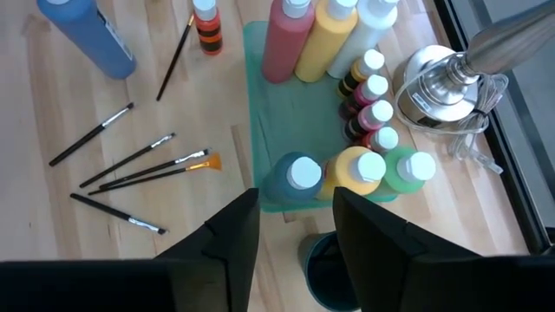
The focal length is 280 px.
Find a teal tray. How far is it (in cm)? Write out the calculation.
Pixel: (296, 120)
Edge pixels: (250, 118), (337, 112)
Size in pixels = √((337 - 250)² + (118 - 112)²) = 87 px
Real size ≈ 13.6 cm
Depth = focal length × real size / size in pixels = 280 × 13.6 / 87 = 43.8 cm
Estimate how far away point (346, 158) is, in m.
0.278
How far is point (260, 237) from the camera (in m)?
0.389
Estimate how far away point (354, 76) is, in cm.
37.6
